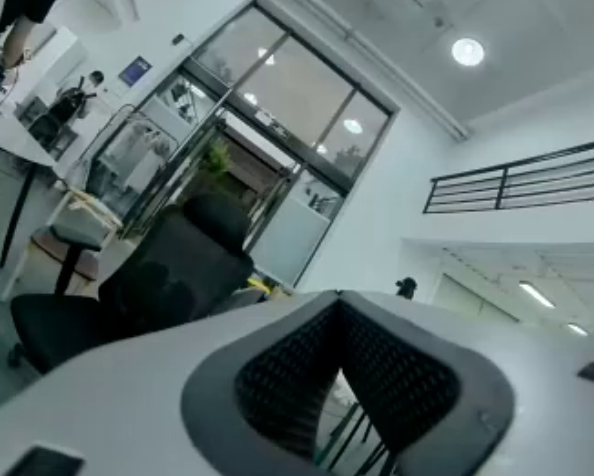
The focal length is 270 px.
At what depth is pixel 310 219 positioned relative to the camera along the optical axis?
453.4cm

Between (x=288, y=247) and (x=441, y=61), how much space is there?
14.751ft

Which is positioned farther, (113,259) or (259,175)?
(259,175)

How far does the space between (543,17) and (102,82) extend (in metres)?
6.850

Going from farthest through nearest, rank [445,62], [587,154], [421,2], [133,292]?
[445,62] → [421,2] → [587,154] → [133,292]

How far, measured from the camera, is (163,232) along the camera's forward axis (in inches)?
50.28

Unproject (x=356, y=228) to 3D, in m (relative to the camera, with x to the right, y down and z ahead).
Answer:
(0.939, -0.126, 4.419)

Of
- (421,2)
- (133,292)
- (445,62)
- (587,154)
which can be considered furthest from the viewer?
(445,62)

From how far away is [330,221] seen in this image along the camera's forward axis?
4.607 metres

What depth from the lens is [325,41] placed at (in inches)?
154.09

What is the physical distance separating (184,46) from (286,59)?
1.800m

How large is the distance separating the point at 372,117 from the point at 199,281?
4676 mm

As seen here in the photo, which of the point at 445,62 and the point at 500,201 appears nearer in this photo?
the point at 500,201

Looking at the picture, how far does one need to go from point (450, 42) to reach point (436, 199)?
2.962 metres

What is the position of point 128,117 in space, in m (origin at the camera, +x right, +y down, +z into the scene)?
(-2.416, -1.504, 3.392)

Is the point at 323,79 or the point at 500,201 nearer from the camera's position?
the point at 500,201

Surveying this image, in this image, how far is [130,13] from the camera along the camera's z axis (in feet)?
9.843

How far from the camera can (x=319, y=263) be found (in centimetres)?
431.4

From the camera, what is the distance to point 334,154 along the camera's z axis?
4602 millimetres

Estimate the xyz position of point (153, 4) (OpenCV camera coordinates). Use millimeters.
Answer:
(-2487, -3434, 3187)

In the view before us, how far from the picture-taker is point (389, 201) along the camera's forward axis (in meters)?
4.541

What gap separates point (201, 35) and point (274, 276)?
3.922m

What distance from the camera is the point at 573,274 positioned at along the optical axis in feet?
9.349
